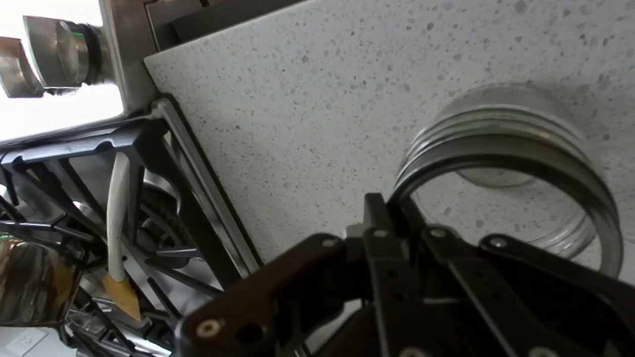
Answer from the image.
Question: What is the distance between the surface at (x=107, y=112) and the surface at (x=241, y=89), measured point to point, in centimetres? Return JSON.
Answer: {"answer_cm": 12.4}

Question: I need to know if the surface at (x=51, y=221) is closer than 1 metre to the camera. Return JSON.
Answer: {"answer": true}

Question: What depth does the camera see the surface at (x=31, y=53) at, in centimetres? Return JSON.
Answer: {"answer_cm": 27.5}

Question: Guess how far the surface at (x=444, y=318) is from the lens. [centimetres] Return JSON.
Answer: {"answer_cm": 8.9}

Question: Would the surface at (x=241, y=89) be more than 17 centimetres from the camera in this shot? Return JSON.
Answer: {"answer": true}

